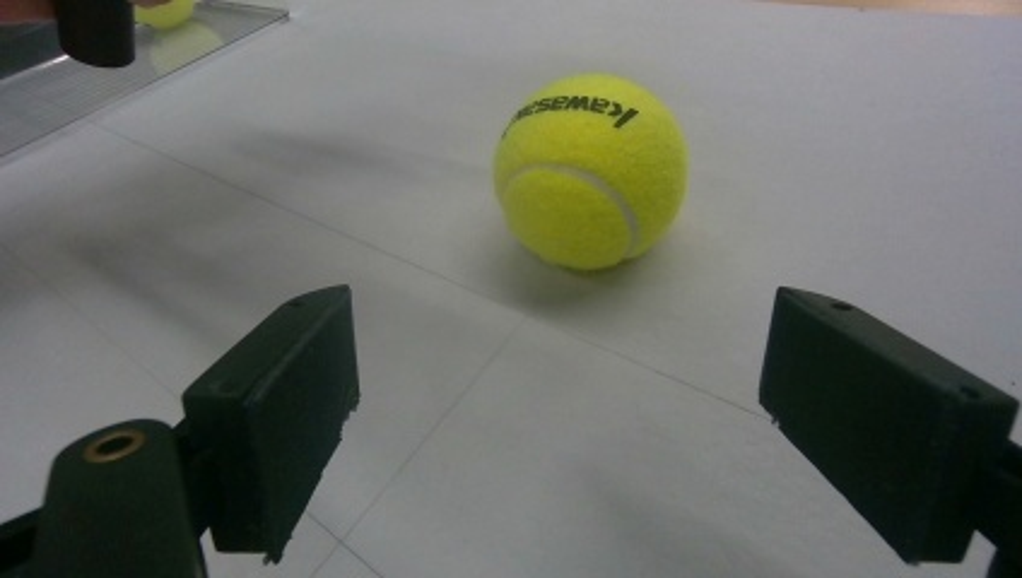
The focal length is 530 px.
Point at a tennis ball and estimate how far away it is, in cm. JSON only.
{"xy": [591, 162], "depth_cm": 15.4}
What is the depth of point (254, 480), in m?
0.066
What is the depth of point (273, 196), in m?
0.264
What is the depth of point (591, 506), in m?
0.140
